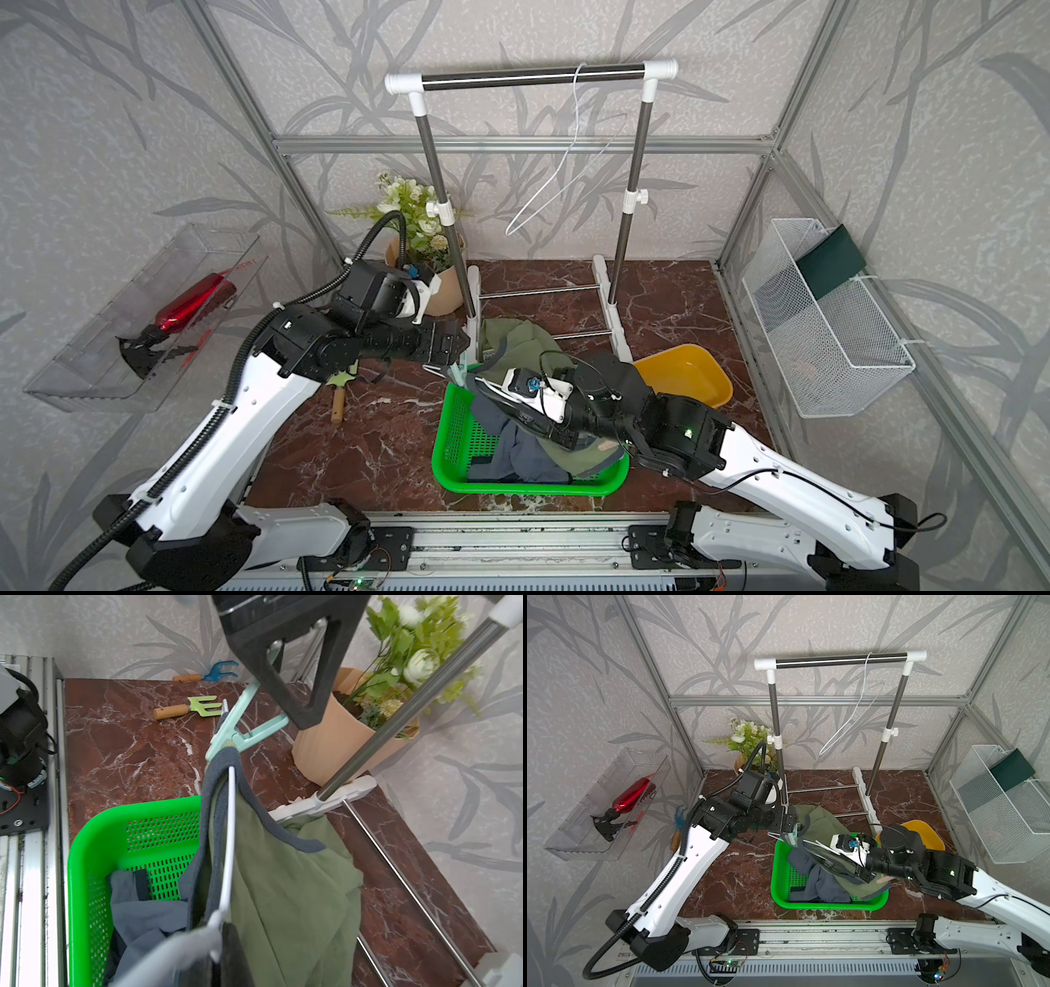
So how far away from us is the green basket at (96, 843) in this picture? Approximately 28.6 cm.
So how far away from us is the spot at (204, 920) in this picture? That's 9.6 cm.
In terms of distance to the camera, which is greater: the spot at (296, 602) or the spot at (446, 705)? Probably the spot at (446, 705).
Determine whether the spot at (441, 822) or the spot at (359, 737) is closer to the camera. The spot at (359, 737) sits closer.
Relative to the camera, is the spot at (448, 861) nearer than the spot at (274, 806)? no
